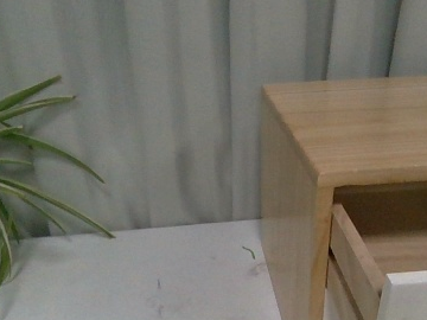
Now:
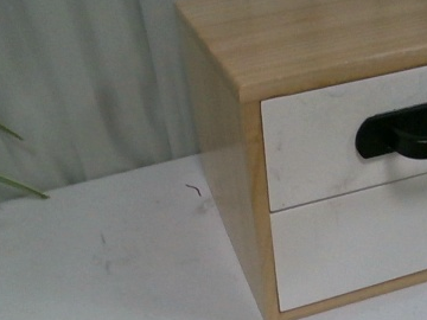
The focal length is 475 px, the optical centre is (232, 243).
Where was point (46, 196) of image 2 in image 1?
[113, 235]
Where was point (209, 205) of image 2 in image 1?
[261, 269]
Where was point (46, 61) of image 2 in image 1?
[139, 119]
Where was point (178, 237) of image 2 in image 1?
[229, 294]
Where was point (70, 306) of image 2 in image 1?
out of view
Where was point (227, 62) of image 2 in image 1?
[307, 149]
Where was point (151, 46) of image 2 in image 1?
[232, 119]
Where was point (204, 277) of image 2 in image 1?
out of view
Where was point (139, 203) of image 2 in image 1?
[196, 256]
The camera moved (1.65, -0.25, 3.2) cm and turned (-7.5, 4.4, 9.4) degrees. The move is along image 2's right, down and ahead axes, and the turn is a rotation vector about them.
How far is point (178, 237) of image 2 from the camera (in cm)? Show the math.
In image 1: (229, 294)
Lens distortion: small
Without the rotation = (229, 294) rotated by (7.5, -4.4, -9.4) degrees = (196, 235)
Parallax in x = 196 - 178 = 18 px
Pixels from centre = 196 - 232 = -36 px
Depth = (focal length * move right - pixels from centre * move ahead) / parallax = (475 * 1.65 - (-36) * 3.2) / 18 = (783.75 - (-115.2)) / 18 = 898.95 / 18 = 49.9 cm
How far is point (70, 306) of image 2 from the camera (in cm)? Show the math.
In image 1: out of view, so can't triangulate
Depth by eye ≈ 44.5 cm
